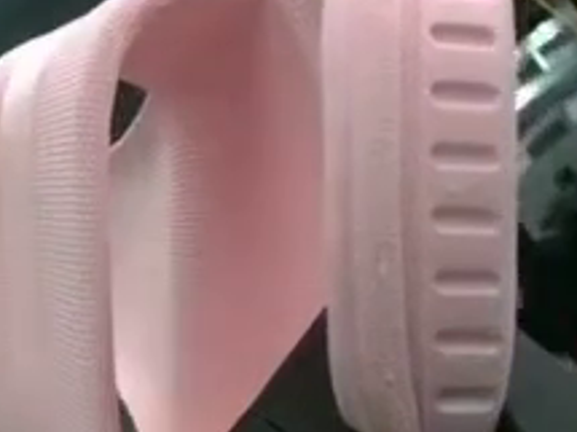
Give me the depth of the spot at pixel (454, 1). Measure in mm. Format: JSON
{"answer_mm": 81}
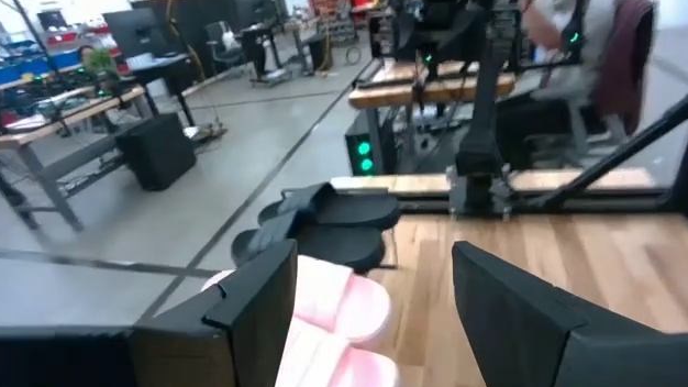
Give me the depth of the spot at pixel (651, 291). Measure in mm. Format: JSON
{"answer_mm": 538}
